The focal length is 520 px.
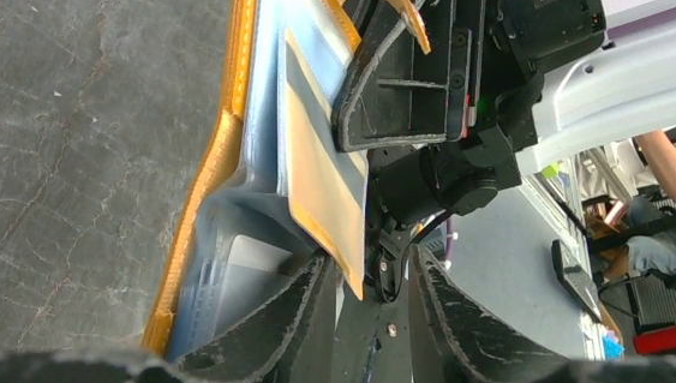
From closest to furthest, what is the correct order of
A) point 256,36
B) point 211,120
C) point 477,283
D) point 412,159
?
point 256,36, point 211,120, point 412,159, point 477,283

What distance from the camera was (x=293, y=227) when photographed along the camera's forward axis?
0.468ft

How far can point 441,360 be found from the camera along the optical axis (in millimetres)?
71

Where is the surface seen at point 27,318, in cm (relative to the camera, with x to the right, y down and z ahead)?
(-14.8, 6.1, 25.9)

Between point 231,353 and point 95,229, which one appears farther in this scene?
point 95,229

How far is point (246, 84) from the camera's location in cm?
12.2

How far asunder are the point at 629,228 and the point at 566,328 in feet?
9.440

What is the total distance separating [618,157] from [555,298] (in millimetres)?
762

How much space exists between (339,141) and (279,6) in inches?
2.03

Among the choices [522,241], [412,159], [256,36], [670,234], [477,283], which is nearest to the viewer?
[256,36]

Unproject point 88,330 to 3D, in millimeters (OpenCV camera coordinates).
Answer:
(-128, 72, 276)

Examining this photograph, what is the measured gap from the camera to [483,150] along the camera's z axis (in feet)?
1.220

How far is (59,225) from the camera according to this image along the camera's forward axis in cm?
28.7

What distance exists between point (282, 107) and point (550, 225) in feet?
2.681

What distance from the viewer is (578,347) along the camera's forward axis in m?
0.742

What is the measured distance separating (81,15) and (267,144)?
0.284 meters

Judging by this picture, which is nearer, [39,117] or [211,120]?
[39,117]

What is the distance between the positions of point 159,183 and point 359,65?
0.205 metres

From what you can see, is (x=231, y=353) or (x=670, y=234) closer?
(x=231, y=353)

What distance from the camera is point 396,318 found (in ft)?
1.486

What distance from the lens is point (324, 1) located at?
6.05 inches

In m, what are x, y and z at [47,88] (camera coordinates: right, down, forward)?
(-0.167, -0.060, 0.311)

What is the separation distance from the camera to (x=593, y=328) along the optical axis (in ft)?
2.692
